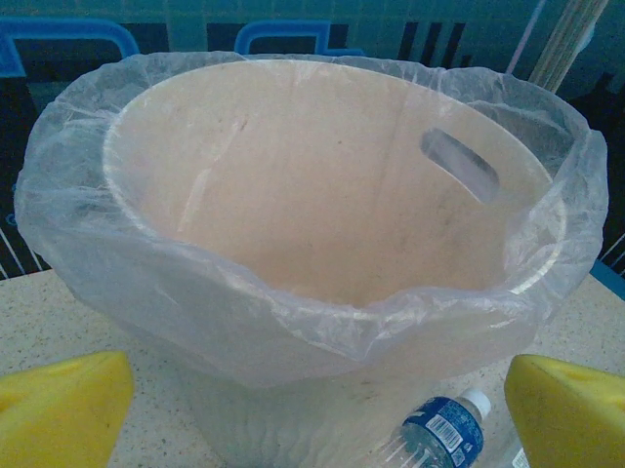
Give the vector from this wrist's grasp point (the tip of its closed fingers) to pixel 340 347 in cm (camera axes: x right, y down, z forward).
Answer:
(0.8, 0.4, 3.4)

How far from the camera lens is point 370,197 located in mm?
385

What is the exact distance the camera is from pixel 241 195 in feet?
1.213

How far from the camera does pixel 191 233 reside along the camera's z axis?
0.334 meters

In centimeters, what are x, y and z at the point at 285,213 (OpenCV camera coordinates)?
(-2.9, -2.2, 40.7)

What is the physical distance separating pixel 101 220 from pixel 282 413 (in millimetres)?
136

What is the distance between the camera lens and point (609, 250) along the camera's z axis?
2.122 ft

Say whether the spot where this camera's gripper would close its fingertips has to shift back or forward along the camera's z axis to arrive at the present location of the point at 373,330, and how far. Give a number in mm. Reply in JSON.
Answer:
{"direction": "forward", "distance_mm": 36}

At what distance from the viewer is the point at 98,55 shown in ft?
1.203

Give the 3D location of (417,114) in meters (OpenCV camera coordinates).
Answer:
(0.087, -0.099, 0.314)

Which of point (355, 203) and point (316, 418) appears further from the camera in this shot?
point (355, 203)

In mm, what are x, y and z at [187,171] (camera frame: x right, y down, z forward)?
(-101, -50, 304)

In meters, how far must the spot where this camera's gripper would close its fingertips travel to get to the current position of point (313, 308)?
0.038

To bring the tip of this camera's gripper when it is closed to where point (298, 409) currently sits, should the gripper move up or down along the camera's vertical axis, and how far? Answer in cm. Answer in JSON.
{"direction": "down", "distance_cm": 5.7}

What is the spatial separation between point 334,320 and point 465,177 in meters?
0.222

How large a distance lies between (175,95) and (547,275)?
25.0cm

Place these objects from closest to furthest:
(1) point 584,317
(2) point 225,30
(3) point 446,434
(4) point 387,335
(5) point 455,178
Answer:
(4) point 387,335, (5) point 455,178, (3) point 446,434, (2) point 225,30, (1) point 584,317

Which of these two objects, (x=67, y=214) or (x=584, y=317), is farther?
(x=584, y=317)

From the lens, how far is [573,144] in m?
0.212

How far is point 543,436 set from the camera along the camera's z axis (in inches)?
3.09

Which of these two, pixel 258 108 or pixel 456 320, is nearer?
pixel 456 320

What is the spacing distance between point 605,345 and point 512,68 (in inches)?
17.96

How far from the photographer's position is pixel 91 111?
0.197 meters

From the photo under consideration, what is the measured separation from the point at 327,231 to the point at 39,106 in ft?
1.042

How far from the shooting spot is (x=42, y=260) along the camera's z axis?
47.9 centimetres

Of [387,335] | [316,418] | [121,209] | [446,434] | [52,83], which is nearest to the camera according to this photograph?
[387,335]

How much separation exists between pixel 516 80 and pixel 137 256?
270 millimetres
